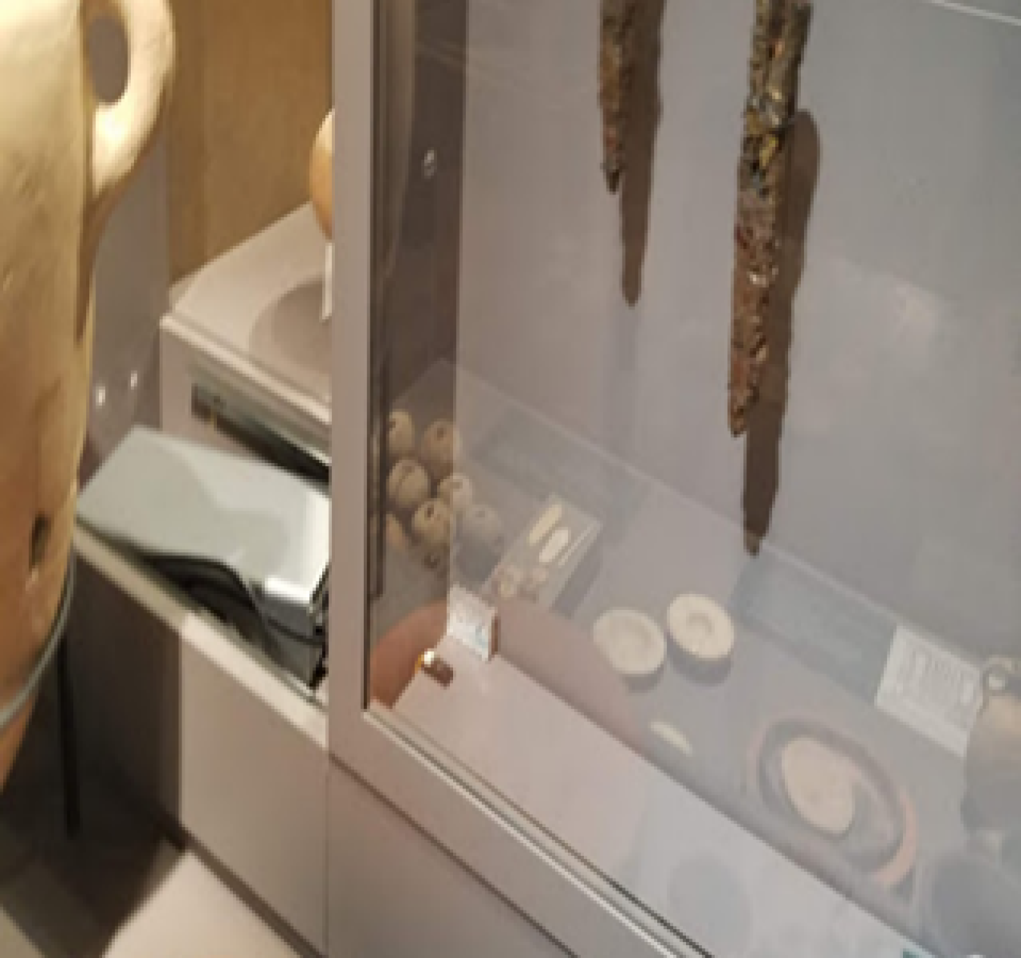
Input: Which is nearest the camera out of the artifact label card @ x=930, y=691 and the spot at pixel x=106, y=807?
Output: artifact label card @ x=930, y=691
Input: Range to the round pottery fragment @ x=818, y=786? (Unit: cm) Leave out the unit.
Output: 236.6
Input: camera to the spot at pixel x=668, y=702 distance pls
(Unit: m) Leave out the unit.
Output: 2.468
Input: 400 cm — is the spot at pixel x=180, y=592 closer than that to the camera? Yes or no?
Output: Yes.
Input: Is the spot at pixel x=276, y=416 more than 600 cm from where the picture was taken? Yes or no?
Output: No.
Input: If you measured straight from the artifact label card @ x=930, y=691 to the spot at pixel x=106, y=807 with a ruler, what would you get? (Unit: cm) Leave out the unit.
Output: 101.1
